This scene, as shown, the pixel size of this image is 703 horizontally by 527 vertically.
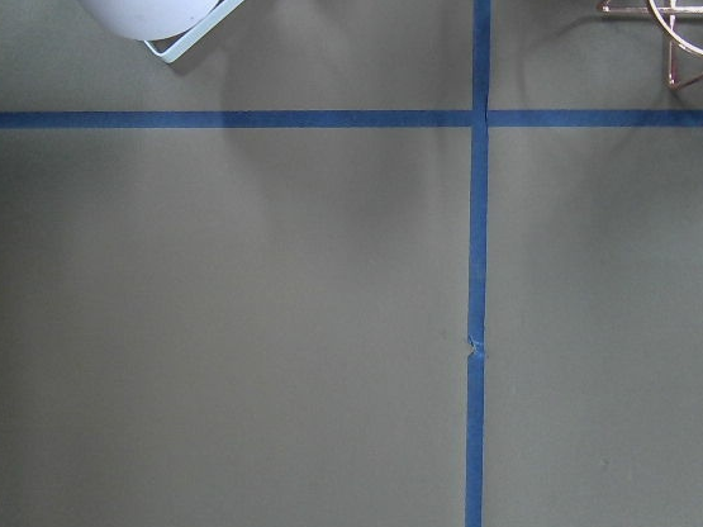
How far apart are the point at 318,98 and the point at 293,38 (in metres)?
0.037

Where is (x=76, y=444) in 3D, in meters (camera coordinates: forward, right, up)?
(0.361, -0.169, -0.111)

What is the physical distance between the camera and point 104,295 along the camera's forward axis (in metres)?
0.356

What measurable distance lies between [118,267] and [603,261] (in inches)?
11.34

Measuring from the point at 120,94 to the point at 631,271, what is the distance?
31.8 cm

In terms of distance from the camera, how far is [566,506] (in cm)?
35.3

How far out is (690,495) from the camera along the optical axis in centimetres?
35.0

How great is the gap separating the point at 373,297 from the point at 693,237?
0.620ft

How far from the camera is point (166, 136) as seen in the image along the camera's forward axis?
0.350 m

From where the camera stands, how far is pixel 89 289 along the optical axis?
356 millimetres

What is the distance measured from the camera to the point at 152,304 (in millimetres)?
355

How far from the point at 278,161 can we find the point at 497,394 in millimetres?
190

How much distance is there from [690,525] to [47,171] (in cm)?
44.0

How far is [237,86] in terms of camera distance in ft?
1.139

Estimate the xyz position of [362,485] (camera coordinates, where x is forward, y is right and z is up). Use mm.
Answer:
(357, 7, -135)

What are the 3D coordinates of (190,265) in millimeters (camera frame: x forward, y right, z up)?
(353, -97, -1)

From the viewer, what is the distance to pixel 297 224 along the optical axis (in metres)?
0.350

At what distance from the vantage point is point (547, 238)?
34.6cm
